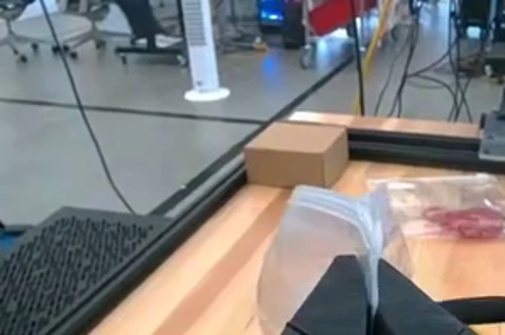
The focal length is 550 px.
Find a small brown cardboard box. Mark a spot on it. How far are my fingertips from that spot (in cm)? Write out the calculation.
Where the fingertips would meet: pixel (362, 287), depth: about 11.0 cm
Small brown cardboard box: pixel (297, 154), depth: about 67.9 cm
Ahead = object depth - fingertip depth = 67.9 - 11.0 = 56.9 cm
Right of the fingertips: about -2.7 cm
Down from the fingertips: about -6.4 cm
Distance = sqrt(ahead^2 + right^2 + down^2) = sqrt(56.9^2 + (-2.7)^2 + (-6.4)^2) = 57.3 cm
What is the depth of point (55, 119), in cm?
354.3
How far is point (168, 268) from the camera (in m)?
0.549
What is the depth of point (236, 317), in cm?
47.8
